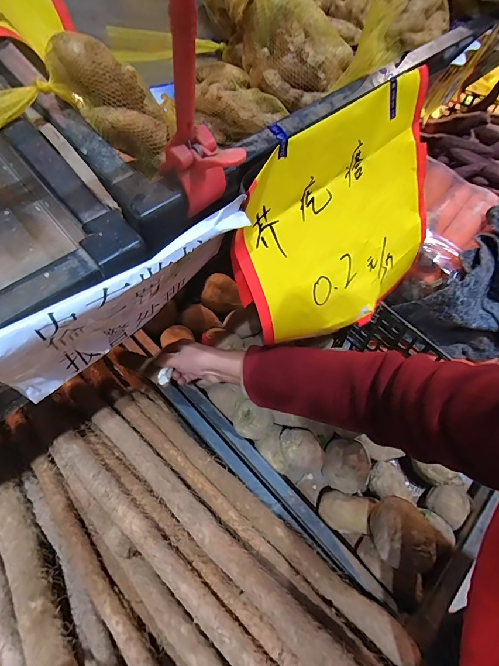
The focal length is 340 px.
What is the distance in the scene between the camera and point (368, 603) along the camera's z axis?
16.80 inches

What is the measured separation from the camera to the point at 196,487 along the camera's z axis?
483 millimetres

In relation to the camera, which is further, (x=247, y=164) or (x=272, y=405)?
(x=272, y=405)

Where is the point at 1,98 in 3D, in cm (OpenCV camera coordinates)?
(-16.2, -15.4, 21.3)

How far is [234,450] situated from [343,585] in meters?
0.23

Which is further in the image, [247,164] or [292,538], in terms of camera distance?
[292,538]

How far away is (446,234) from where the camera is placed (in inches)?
21.69

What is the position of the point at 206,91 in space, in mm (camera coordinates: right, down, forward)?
(-42, -235, 320)

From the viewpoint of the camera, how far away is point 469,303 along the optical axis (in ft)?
1.69

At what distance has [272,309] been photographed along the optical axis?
1.216 ft

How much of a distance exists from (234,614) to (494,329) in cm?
54.6

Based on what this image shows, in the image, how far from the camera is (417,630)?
436 millimetres

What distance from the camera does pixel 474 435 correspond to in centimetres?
25.9

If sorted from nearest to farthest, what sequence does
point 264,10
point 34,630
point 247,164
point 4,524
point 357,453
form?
point 247,164 < point 264,10 < point 34,630 < point 4,524 < point 357,453

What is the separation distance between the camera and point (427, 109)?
50.6cm

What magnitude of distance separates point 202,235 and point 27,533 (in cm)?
46.1

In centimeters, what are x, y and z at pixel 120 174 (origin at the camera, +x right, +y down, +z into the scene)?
(-9.0, -11.0, 22.9)

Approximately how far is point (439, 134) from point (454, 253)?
0.66 metres

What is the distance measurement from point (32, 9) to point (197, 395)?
53.9 centimetres

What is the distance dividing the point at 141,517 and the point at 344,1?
0.69 metres

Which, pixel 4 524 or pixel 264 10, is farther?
pixel 4 524

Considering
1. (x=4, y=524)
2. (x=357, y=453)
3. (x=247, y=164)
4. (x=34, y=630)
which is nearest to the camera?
(x=247, y=164)

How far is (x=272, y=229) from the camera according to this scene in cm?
32.9
